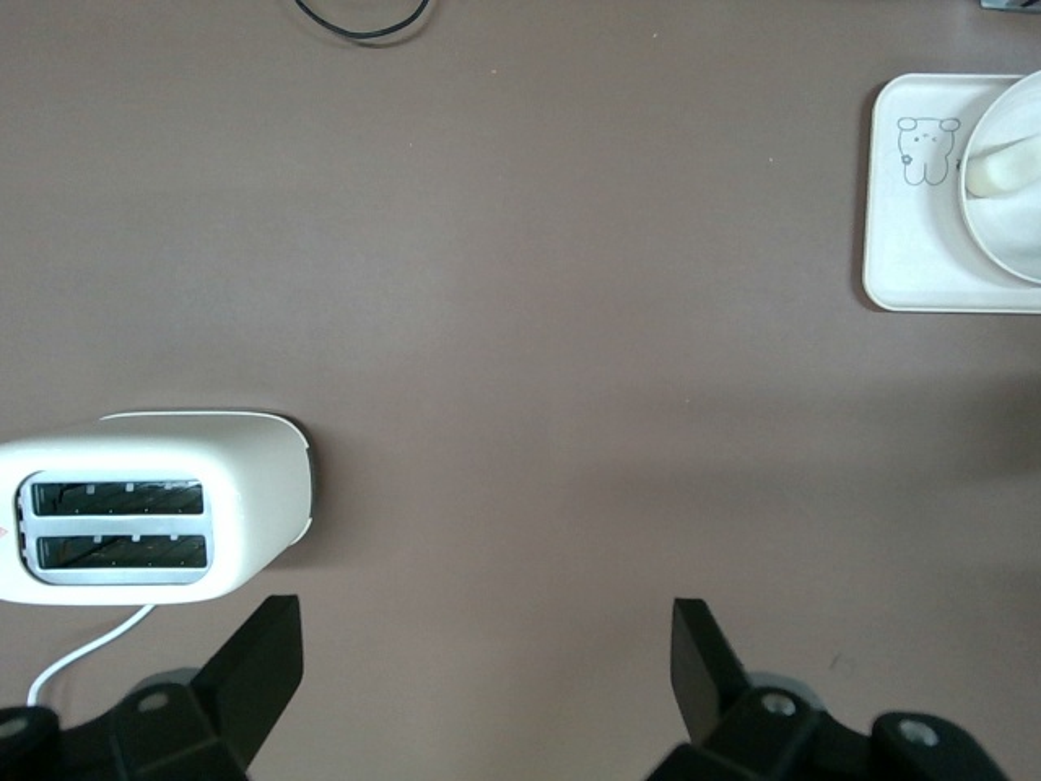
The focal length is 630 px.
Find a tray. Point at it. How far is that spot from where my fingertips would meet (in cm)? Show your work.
Where the fingertips would meet: pixel (486, 635), depth ≈ 16.4 cm
Tray: pixel (923, 261), depth ≈ 61.0 cm
Forward = object depth - fingertip depth = 61.0 - 16.4 = 44.6 cm
Right of the fingertips ≈ 39.8 cm
Down from the fingertips ≈ -19.5 cm
Distance = sqrt(forward^2 + right^2 + down^2) = sqrt(44.6^2 + 39.8^2 + (-19.5)^2) = 62.9 cm
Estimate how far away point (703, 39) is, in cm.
59.3
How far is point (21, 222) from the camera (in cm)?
60.1
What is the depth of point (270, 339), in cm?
61.5
